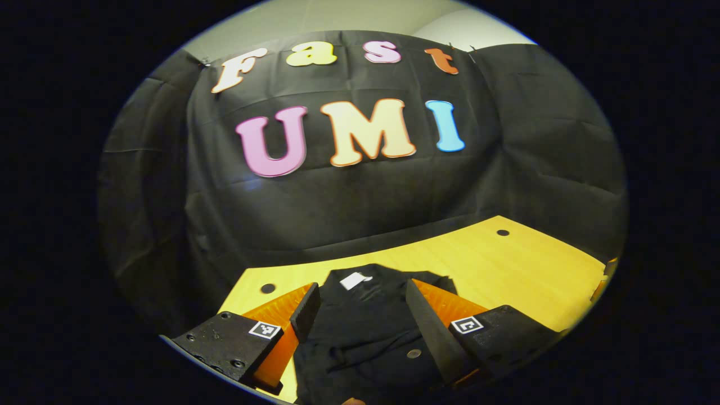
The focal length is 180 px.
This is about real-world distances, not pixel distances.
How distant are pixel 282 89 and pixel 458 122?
0.804 metres

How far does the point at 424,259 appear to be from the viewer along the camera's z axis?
1.548ft

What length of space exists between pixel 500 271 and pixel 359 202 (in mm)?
549

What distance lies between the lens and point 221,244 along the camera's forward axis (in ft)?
2.128

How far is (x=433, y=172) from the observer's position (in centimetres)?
68.3

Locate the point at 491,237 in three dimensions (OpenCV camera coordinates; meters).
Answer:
(0.452, 0.128, 0.479)

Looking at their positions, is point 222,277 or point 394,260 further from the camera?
point 222,277

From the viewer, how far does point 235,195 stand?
62.1 centimetres

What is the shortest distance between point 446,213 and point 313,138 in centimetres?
65.7

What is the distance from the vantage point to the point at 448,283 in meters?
0.344

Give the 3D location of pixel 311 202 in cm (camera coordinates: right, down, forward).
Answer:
(-18.5, -0.8, 66.1)

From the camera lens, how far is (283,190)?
0.639 m

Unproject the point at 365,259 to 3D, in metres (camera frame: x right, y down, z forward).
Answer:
(0.019, 0.194, 0.537)

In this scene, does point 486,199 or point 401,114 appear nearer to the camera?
point 401,114

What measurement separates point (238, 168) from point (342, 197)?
18.20 inches

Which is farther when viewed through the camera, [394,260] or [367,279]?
[394,260]

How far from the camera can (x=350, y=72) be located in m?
0.568

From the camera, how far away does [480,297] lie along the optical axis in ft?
0.836

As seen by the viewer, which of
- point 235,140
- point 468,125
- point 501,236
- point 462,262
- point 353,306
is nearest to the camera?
point 353,306

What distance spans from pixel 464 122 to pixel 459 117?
0.036 meters

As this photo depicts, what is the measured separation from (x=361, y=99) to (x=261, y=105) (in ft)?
1.398

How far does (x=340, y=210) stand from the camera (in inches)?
26.77

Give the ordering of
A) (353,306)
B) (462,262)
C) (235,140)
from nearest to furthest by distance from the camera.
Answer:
1. (353,306)
2. (462,262)
3. (235,140)
